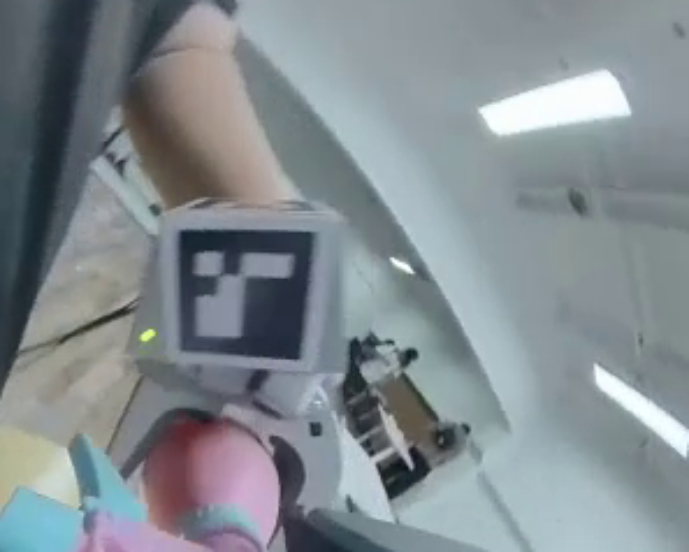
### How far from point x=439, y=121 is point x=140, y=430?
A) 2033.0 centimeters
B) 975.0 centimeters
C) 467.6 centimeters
C

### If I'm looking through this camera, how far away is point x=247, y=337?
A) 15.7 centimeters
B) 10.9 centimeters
A

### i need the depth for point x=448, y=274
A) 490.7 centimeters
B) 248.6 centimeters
A

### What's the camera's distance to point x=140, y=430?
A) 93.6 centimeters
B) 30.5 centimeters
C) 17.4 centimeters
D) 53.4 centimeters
C

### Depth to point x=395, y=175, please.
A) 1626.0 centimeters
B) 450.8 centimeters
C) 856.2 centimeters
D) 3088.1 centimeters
B

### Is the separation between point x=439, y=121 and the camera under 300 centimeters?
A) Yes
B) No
B

